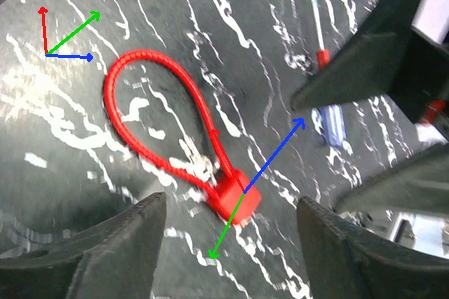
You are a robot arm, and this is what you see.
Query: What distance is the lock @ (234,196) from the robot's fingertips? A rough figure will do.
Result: around 7 centimeters
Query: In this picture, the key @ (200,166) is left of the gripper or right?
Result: left
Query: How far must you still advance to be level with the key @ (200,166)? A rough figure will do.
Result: around 6 centimeters
